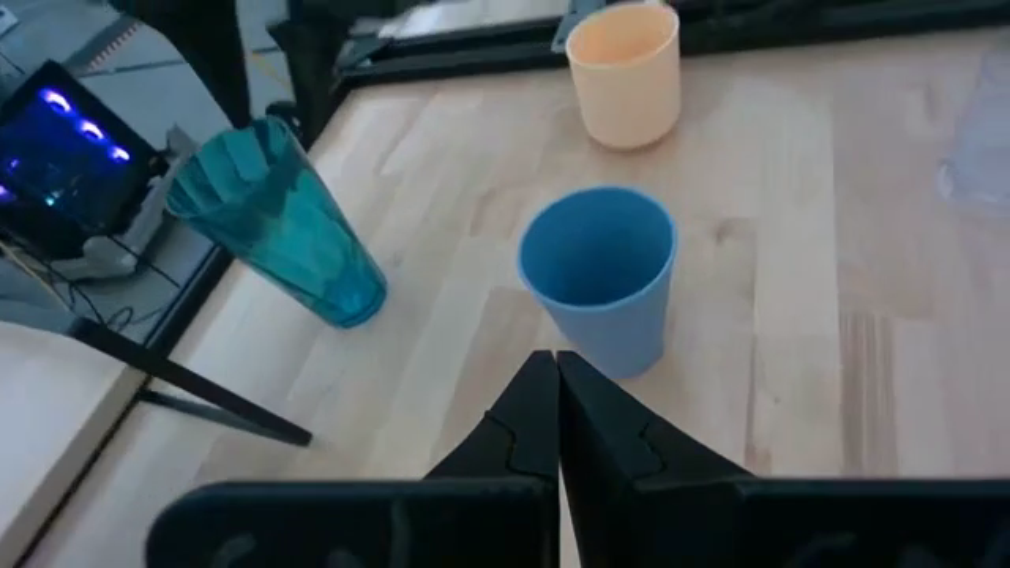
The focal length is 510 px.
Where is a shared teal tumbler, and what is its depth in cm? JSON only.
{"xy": [250, 196], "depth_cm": 30.3}
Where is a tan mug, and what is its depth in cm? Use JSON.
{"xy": [622, 46], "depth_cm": 43.0}
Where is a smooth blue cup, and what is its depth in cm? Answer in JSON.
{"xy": [597, 245], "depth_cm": 30.9}
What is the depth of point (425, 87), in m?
0.612
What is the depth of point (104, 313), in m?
2.013
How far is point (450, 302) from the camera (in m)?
0.410
